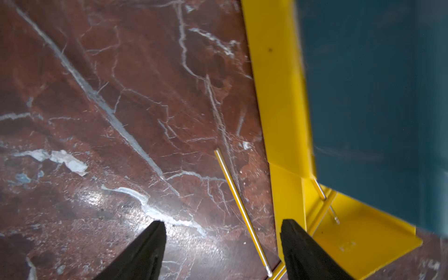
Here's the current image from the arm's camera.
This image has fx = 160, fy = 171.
Distance from the fingertips to the marble at pixel [128, 89]: 15.1 cm.
